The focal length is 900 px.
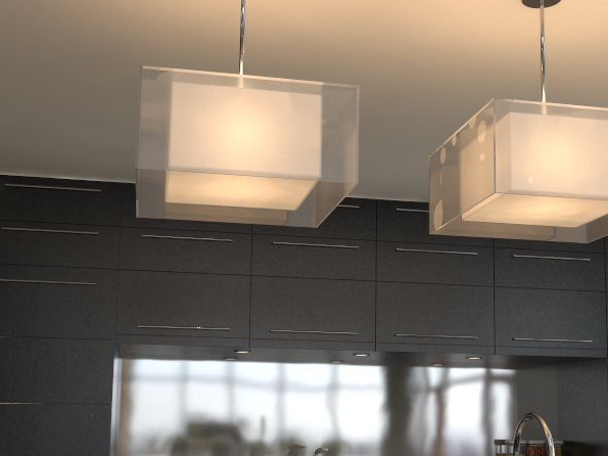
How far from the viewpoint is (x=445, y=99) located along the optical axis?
12.0 ft

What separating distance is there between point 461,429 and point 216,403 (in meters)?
1.60

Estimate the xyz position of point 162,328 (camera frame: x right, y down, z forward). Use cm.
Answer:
(-76, 54, 487)

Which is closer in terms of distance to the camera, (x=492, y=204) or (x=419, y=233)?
(x=492, y=204)

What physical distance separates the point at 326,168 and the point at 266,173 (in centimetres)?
15

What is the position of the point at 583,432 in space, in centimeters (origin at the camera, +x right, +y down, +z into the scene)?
(175, 128, 550)

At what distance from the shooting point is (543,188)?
7.69 ft

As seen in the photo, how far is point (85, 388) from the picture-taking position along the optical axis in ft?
15.5

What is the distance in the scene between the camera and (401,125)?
3.97 metres

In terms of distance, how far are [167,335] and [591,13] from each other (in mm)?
2885

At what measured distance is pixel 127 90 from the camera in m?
3.64

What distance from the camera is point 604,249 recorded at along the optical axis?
543 cm

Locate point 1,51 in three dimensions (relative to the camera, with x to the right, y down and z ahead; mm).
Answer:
(-1069, -620, 3294)

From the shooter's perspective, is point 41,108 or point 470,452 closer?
point 41,108

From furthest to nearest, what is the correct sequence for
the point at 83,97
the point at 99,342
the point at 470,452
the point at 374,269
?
1. the point at 470,452
2. the point at 374,269
3. the point at 99,342
4. the point at 83,97

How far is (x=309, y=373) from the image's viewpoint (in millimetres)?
5648

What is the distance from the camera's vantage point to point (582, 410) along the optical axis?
5.54 meters

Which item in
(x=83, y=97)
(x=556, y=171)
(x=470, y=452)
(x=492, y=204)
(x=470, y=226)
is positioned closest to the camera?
(x=556, y=171)

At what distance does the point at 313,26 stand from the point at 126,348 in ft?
8.89

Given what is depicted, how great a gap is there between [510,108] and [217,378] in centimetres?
357

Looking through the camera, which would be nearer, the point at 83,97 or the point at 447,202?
the point at 447,202

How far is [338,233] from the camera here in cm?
515

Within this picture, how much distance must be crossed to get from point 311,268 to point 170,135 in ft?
9.64
